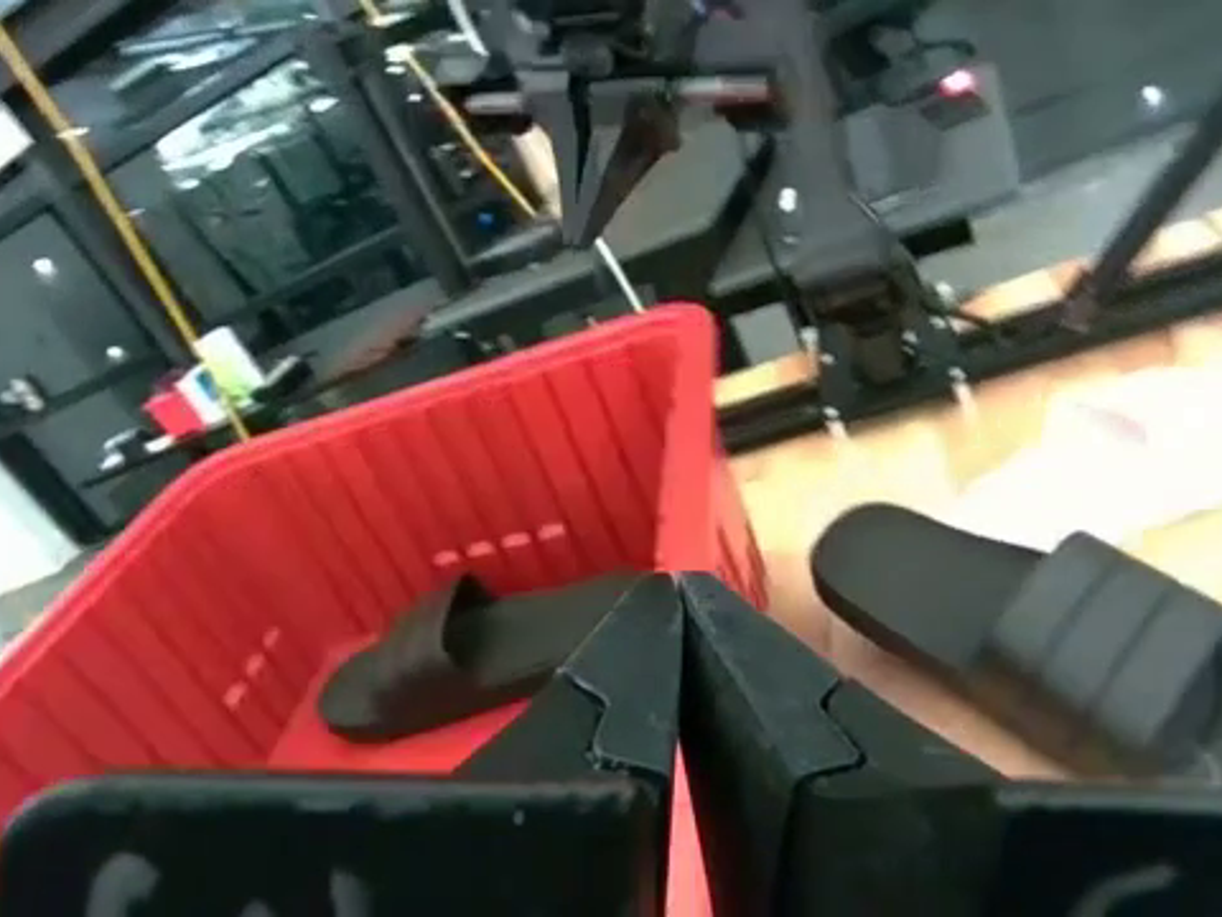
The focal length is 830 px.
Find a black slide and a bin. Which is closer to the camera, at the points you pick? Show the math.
Black slide: at (1106, 658), depth ~ 36.3 cm
Bin: at (533, 472), depth ~ 63.4 cm
Depths: 36.3 < 63.4
Closer: black slide
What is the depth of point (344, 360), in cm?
225.0
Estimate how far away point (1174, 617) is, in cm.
36.7
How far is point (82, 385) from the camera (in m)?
4.494
